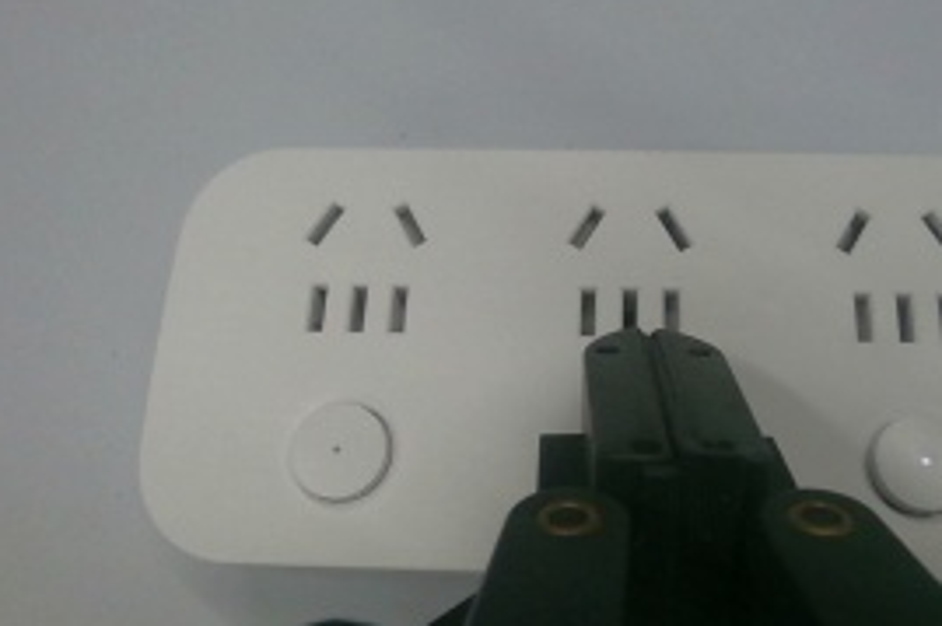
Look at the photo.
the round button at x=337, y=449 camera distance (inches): 4.4
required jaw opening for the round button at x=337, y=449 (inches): 0.6
